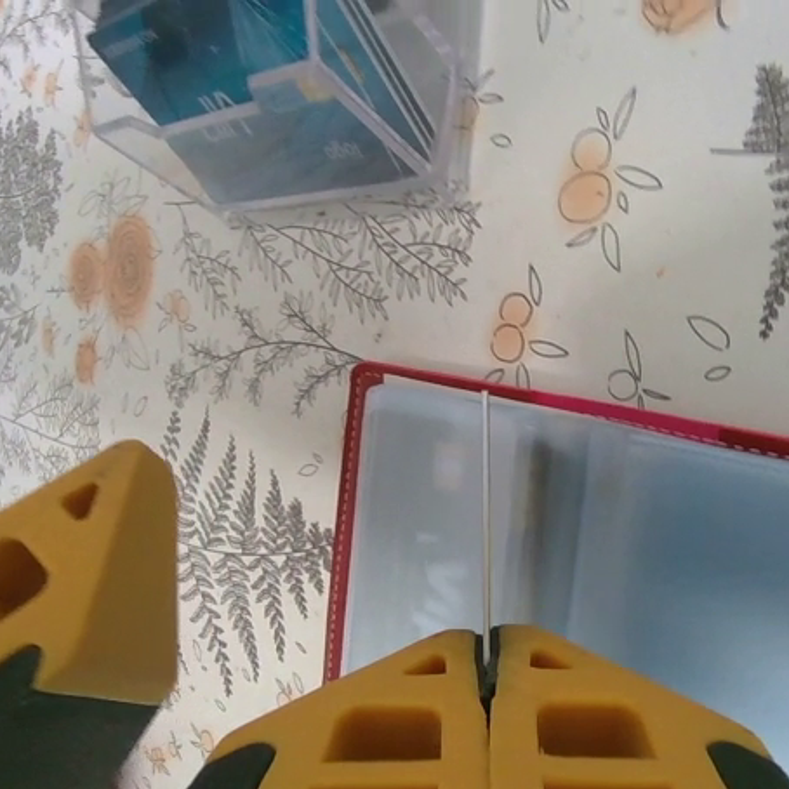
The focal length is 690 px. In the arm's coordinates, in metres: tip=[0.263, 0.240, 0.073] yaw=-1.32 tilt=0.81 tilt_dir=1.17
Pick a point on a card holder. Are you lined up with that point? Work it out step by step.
Card holder: pixel (709, 556)
Where the gripper would land if lowered vertically: (654, 590)
Offset right in the picture ≈ 0.010 m
Offset up in the picture ≈ 0.008 m
Picture right, in the arm's axes = (cos(yaw), sin(yaw)) = (cos(-1.32), sin(-1.32)) = (0.248, -0.969)
Picture up, in the arm's axes = (-sin(yaw), cos(yaw)) = (0.969, 0.248)
Move = offset right × picture right + offset up × picture up = 0.010 × (0.248, -0.969) + 0.008 × (0.969, 0.248) = (0.010, -0.008) m
New position = tip + move = (0.263, 0.240) + (0.010, -0.008) = (0.273, 0.232) m
Length of the move = √(0.010² + (-0.008)²) = 0.013 m
Lined up (within 0.02 m)? 0.013 < 0.02, so yes
